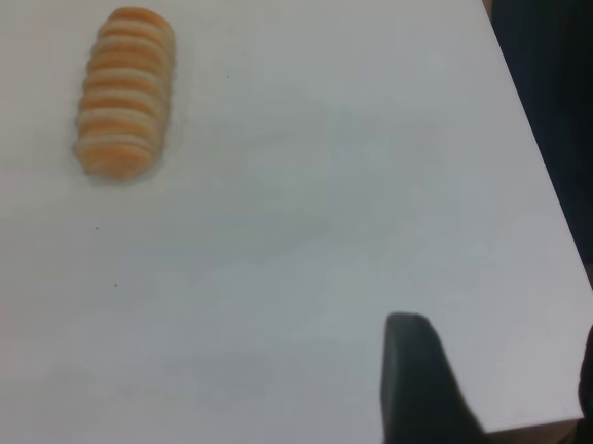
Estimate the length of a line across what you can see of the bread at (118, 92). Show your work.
Real span ≈ 6.4 cm
Endpoints: (82, 86), (169, 101)
Span in the image = √((169 − 82)² + (101 − 86)²) = 88 px
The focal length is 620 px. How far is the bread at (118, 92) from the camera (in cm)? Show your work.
Distance = focal length × real span ÷ span in the image = 620 × 6.4 ÷ 88 = 45.1 cm
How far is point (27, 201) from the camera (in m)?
0.456
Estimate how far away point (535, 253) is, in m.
0.457
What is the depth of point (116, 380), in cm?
40.4
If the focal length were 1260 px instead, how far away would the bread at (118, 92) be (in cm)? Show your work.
Distance = focal length × real span ÷ span in the image = 1260 × 6.4 ÷ 88 = 91.6 cm
